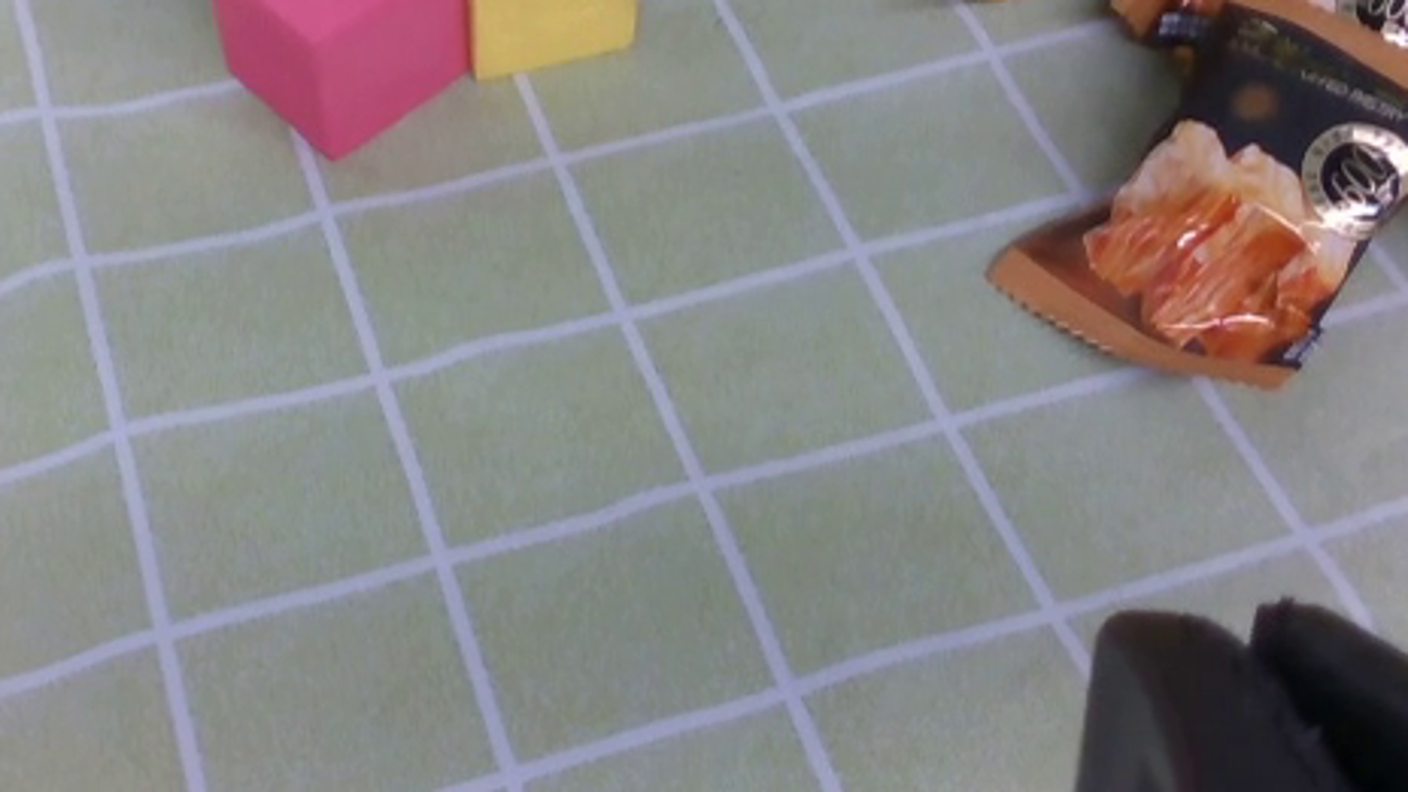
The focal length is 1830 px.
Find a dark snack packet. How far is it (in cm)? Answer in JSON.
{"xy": [1306, 128], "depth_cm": 35.2}
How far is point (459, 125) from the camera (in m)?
0.388
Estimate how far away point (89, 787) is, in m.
0.301
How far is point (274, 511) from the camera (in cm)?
33.2
